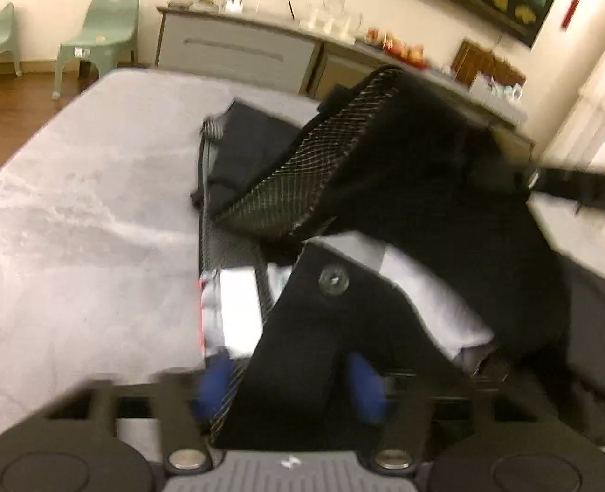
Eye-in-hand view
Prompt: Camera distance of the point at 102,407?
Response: 6.4 cm or so.

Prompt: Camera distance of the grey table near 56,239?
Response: 19.2 cm or so.

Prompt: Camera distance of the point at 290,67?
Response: 128.7 cm or so.

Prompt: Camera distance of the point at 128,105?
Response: 34.5 cm or so.

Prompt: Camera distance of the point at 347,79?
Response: 130.3 cm or so.

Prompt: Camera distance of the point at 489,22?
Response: 130.5 cm or so.

